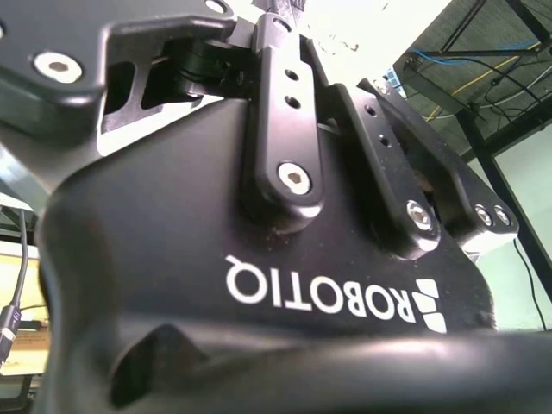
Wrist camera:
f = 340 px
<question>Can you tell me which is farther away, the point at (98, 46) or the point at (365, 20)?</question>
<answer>It's the point at (365, 20).</answer>
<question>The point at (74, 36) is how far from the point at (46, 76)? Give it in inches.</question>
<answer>It comes to 0.5 inches.</answer>
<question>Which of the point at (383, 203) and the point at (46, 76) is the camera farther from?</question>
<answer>I think the point at (383, 203).</answer>
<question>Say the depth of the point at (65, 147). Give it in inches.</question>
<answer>It's 3.0 inches away.</answer>
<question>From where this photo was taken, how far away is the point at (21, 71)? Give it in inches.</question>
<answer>Close to 2.4 inches.</answer>
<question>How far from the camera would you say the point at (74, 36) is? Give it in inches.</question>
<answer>About 2.9 inches from the camera.</answer>
